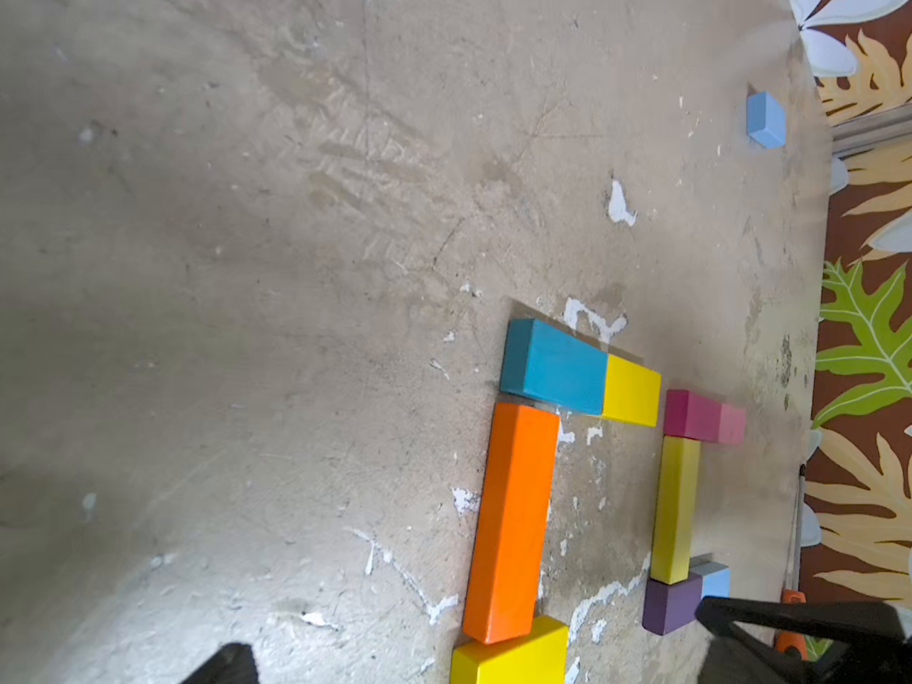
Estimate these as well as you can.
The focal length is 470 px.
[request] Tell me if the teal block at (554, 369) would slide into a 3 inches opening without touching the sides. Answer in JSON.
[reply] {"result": true}
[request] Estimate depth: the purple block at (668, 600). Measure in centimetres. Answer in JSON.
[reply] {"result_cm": 29.9}
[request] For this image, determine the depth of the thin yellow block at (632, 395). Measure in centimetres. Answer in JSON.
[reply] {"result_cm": 25.0}
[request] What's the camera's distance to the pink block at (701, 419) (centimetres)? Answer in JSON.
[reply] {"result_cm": 32.0}
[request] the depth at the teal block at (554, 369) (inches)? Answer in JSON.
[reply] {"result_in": 7.9}
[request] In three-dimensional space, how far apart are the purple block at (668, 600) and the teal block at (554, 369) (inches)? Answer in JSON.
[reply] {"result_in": 7.3}
